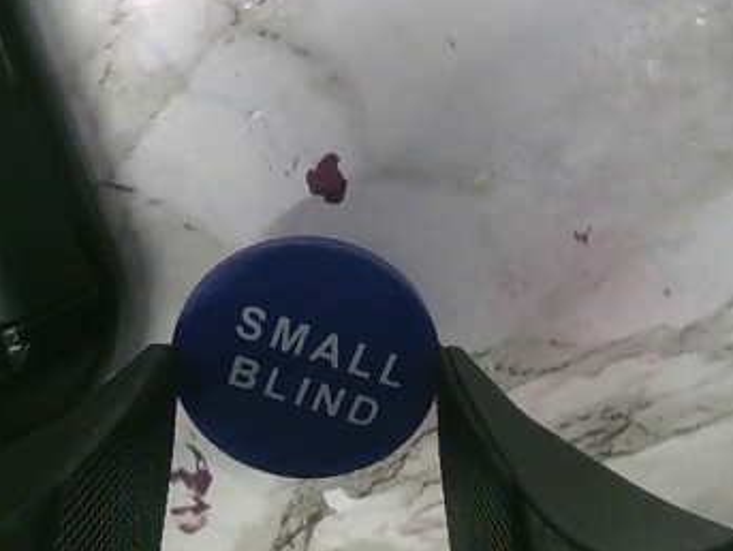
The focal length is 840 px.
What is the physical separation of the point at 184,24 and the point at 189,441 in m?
0.091

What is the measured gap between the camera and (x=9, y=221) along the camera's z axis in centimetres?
14.5

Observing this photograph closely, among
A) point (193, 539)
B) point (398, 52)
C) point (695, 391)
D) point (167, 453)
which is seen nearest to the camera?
point (167, 453)

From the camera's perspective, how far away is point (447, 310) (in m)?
0.170

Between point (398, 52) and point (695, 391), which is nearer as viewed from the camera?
point (398, 52)

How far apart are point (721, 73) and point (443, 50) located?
0.161ft

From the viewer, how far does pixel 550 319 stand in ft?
0.558

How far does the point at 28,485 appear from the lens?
3.35 inches

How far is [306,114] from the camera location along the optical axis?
6.10 inches

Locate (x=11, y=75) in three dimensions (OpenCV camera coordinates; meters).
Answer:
(-0.060, -0.034, 0.138)

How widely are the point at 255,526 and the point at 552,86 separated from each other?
0.119 metres

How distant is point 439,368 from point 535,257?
38mm

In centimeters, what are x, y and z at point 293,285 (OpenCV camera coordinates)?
(-1.2, 0.2, 14.3)

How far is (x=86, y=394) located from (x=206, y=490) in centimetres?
4.4

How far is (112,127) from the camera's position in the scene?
0.517 feet

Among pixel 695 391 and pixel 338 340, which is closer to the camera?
pixel 338 340

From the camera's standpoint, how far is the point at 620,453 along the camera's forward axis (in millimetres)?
183

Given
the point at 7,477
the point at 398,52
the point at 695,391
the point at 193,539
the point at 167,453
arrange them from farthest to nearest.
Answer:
the point at 193,539 > the point at 695,391 > the point at 398,52 > the point at 167,453 > the point at 7,477

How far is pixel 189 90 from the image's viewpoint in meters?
0.154

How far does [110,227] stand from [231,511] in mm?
74

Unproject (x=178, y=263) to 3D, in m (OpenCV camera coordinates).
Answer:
(-0.038, -0.002, 0.169)

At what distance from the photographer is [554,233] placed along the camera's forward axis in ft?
0.532

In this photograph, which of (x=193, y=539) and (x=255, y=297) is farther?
(x=193, y=539)
